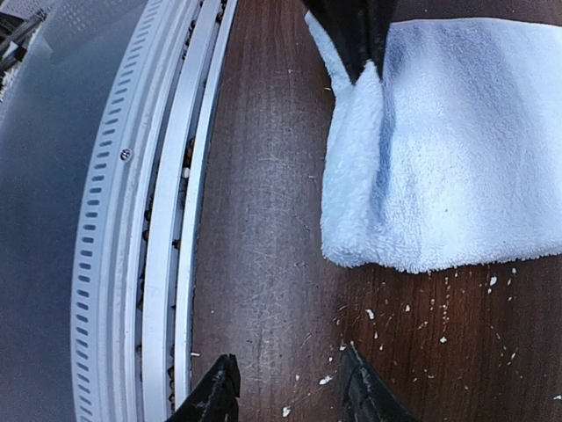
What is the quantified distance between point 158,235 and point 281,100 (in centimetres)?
12.9

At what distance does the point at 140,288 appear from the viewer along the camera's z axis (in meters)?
0.198

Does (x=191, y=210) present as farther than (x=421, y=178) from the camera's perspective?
Yes

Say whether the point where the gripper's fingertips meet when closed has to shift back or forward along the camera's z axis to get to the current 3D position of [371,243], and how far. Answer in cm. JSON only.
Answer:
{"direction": "forward", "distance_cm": 4.3}

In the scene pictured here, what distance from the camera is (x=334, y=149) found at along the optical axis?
0.155m

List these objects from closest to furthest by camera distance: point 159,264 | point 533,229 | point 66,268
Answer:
point 533,229, point 159,264, point 66,268

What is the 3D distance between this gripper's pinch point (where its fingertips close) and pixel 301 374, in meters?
0.076

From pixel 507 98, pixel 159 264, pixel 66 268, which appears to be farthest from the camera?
pixel 66 268

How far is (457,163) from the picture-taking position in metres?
0.142

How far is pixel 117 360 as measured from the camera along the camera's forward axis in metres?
0.184

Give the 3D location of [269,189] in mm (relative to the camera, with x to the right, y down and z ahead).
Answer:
(-10, -12, 186)

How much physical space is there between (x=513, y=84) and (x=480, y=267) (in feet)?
0.403

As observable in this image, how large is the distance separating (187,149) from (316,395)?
191mm

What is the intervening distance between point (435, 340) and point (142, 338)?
193mm

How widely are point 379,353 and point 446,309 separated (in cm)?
4.5

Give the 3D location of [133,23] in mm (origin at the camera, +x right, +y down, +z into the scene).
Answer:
(-183, -225, 280)

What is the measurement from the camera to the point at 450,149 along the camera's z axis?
0.145 metres

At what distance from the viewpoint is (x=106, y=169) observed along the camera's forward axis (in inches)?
8.91

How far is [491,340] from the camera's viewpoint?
5.17 inches

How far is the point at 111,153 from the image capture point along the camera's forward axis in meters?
0.229

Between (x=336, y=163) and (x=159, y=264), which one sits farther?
(x=159, y=264)

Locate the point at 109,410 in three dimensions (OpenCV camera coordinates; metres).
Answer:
(-0.144, 0.165, 0.176)

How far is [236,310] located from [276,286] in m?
0.030

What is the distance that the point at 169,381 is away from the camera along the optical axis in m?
0.176

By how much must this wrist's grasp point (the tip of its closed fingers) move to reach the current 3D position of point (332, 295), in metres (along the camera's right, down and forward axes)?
(0.025, -0.006, 0.070)

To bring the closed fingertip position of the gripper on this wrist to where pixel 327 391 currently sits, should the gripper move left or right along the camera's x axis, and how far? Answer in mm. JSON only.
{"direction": "right", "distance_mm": 22}

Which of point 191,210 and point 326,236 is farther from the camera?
point 191,210
